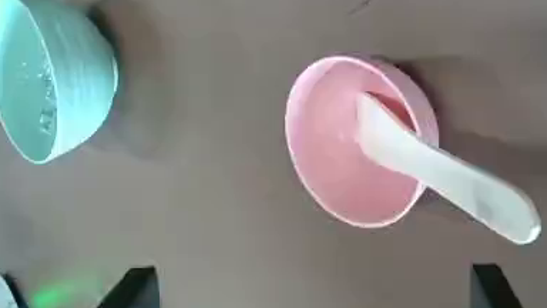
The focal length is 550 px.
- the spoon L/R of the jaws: Right.
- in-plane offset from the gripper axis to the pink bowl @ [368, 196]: Right 2.1 centimetres, then down 6.0 centimetres.
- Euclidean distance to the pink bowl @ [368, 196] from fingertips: 24.7 centimetres.
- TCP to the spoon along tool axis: 10.2 centimetres.
